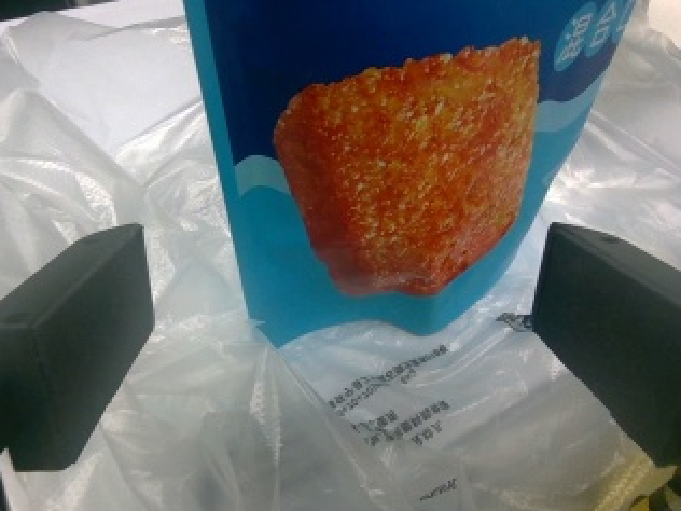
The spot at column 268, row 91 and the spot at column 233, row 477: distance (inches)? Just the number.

4.2

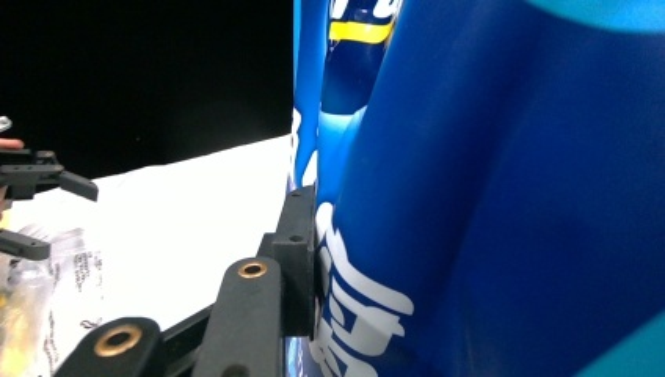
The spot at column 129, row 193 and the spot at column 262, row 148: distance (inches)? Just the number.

8.9

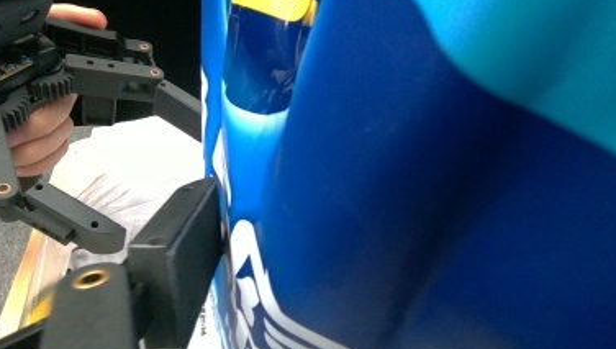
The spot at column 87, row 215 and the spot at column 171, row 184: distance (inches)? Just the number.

5.1

